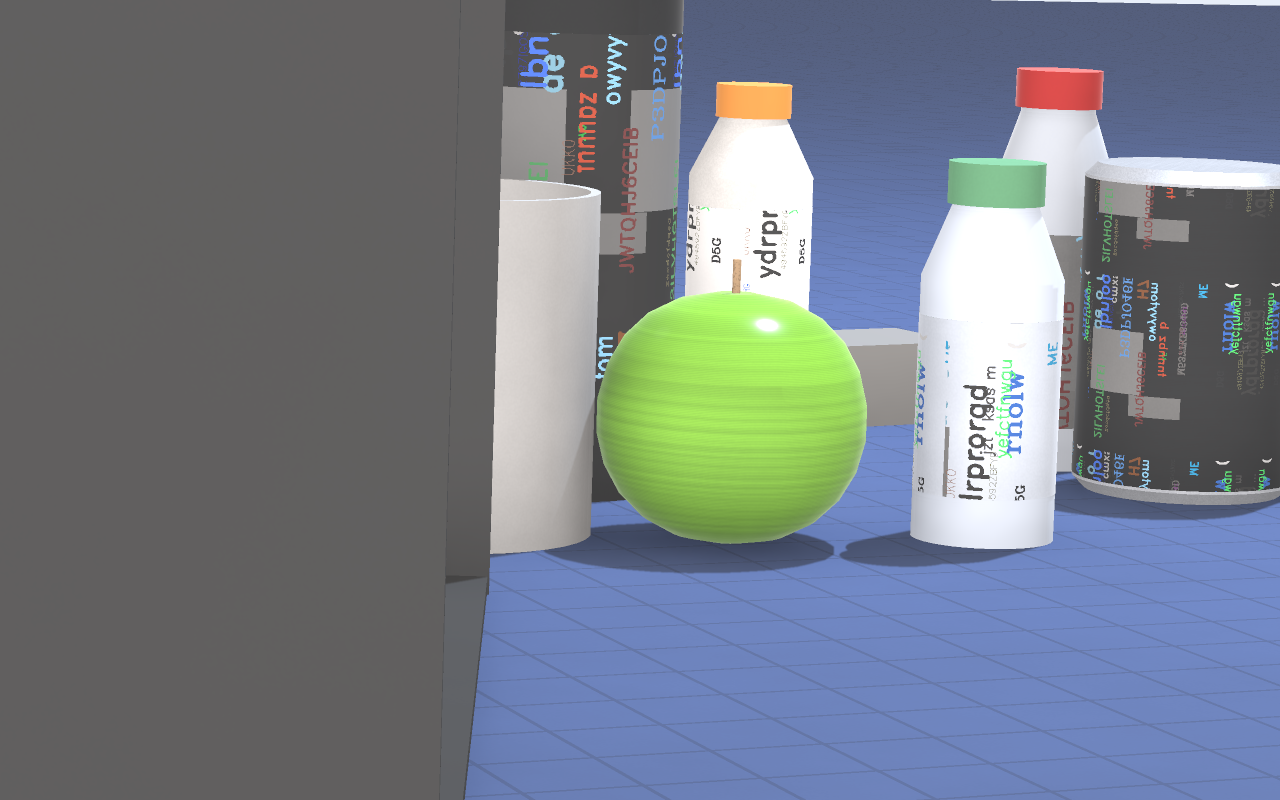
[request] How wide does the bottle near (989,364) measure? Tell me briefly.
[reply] The bottle near (989,364): about 0.04 m.
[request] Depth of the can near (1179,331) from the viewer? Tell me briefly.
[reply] 1.33 m, roughly.
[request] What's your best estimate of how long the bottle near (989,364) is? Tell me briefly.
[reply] That's around 0.12 m.
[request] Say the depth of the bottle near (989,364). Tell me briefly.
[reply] It's 1.23 m away.
